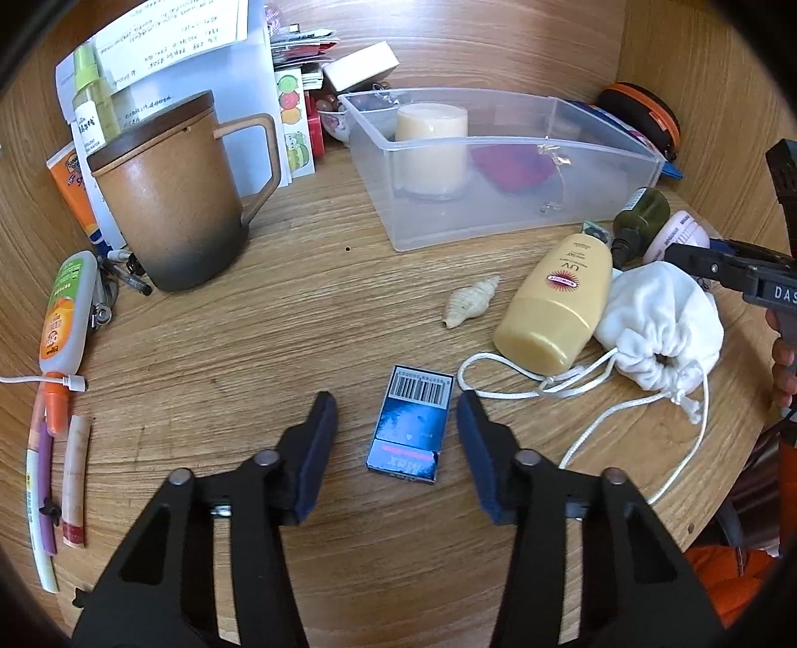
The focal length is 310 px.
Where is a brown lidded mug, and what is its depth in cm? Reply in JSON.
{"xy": [175, 200], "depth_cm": 12.4}
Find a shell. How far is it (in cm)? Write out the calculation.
Location: (471, 302)
Opposite edges: (465, 287), (479, 316)
Size in the image = √((479 − 465)² + (316 − 287)²) = 32 px
Actual size ≈ 1.6 cm
Distance = focal length × actual size / size in the image = 310 × 1.6 / 32 = 15.5 cm
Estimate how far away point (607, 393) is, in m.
0.127
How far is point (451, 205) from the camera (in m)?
0.168
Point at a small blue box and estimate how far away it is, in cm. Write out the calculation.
Location: (411, 429)
Opposite edges: (378, 416), (445, 430)
Size in the image = √((445 − 378)² + (430 − 416)²) = 68 px
Actual size ≈ 2.7 cm
Distance = focal length × actual size / size in the image = 310 × 2.7 / 68 = 12.3 cm
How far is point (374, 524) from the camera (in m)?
0.098
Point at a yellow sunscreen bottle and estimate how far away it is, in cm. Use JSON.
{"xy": [558, 309], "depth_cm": 12.5}
